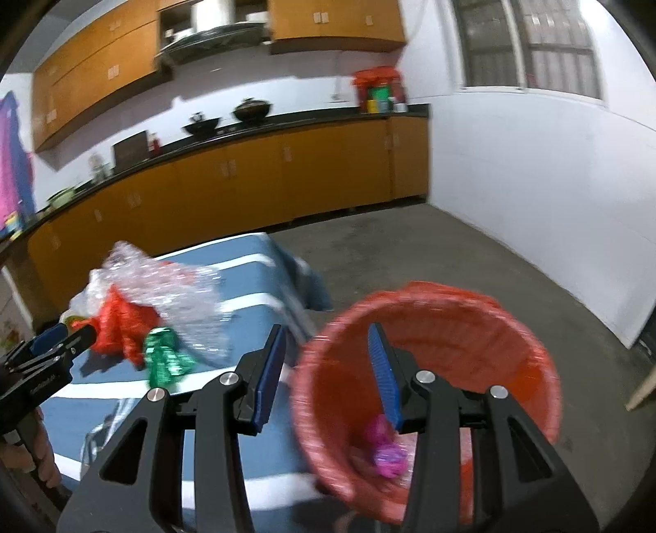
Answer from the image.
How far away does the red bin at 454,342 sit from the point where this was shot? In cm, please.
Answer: roughly 32.0 centimetres
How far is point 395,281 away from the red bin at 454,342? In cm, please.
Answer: roughly 88.8 centimetres
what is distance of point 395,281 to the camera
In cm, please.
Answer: roughly 119.5 centimetres
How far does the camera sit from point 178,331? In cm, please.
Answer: roughly 26.1 centimetres
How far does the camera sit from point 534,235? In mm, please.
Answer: roughly 1057 millimetres
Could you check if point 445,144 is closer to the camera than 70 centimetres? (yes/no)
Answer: no
